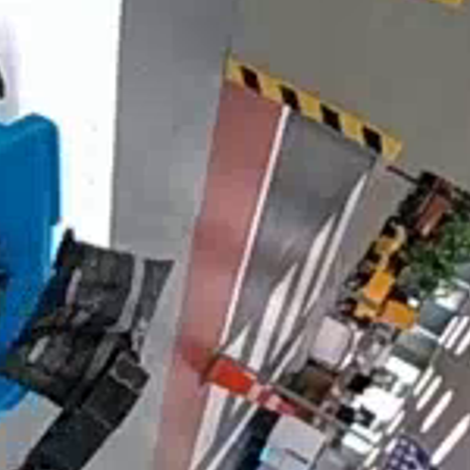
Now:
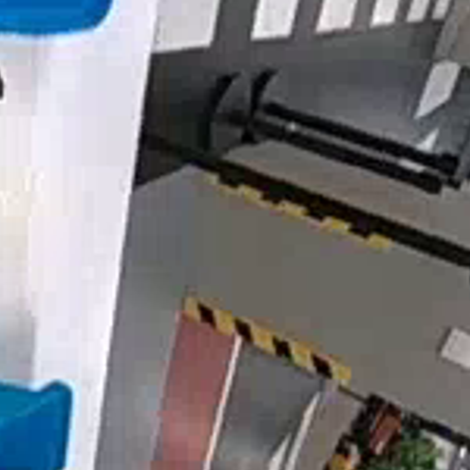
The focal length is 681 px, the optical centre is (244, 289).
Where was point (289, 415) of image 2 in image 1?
[335, 194]
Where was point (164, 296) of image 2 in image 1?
[204, 58]
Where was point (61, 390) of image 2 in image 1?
[41, 123]
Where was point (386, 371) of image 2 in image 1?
[442, 145]
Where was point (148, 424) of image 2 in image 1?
[190, 196]
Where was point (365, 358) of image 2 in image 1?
[419, 132]
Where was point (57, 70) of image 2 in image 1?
out of view
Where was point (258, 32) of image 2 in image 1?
out of view
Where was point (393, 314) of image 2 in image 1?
[454, 81]
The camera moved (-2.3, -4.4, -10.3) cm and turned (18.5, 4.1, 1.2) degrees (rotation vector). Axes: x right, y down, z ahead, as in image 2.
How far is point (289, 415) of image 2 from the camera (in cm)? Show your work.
Match in image 1: (335, 194)
Lens distortion: small
Without the rotation = (335, 194) rotated by (-18.5, -4.1, -1.2) degrees = (286, 415)
Disparity in x = 286 - 289 = -3 px, too small to triangulate
Depth by eye: about 614.8 cm
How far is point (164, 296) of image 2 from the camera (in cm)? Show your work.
Match in image 1: (204, 58)
Lens distortion: small
Without the rotation = (204, 58) rotated by (-18.5, -4.1, -1.2) degrees = (155, 287)
Disparity in x = 155 - 164 = -9 px, too small to triangulate
Depth by eye: about 286.3 cm
